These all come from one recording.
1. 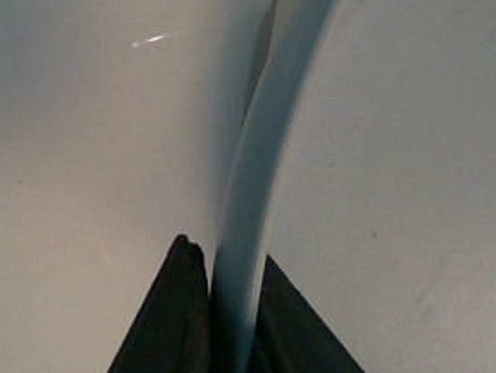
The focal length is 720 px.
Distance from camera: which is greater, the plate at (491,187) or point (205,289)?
I'd go with the plate at (491,187).
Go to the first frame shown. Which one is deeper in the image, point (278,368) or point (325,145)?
Point (325,145), it's more distant.
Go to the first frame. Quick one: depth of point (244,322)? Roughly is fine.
8 cm or so.
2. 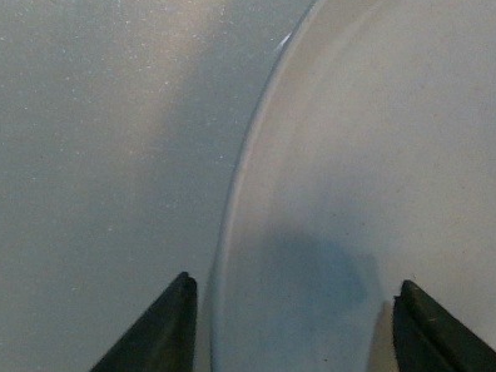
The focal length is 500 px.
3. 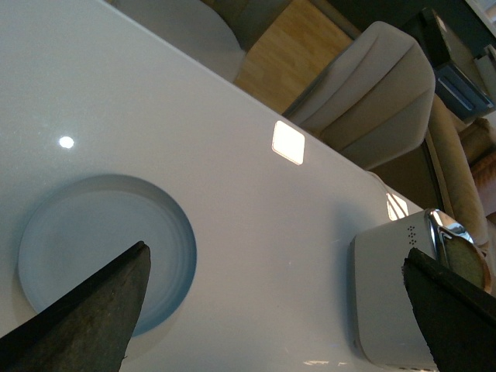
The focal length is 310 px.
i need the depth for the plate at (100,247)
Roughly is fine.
About 37 cm.
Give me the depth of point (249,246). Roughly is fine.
Depth: 50 cm.
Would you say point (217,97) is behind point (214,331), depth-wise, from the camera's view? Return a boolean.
true
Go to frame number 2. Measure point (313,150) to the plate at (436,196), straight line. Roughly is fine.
About 3 cm.
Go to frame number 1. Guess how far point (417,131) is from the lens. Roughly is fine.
The camera is 13 cm from point (417,131).
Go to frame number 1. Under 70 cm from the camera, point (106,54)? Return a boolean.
true
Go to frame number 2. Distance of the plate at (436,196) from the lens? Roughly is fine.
That's 11 cm.
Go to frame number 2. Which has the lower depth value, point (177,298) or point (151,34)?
Going with point (177,298).
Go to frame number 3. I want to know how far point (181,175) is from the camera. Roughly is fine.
Depth: 48 cm.
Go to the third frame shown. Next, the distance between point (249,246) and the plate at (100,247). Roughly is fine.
About 23 cm, straight-line.
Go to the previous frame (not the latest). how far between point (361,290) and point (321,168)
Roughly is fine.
I get 3 cm.
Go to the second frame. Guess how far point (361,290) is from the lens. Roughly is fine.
Around 11 cm.
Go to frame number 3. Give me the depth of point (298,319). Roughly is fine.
Somewhere near 50 cm.
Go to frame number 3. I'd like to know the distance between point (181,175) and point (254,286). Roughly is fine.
Close to 21 cm.
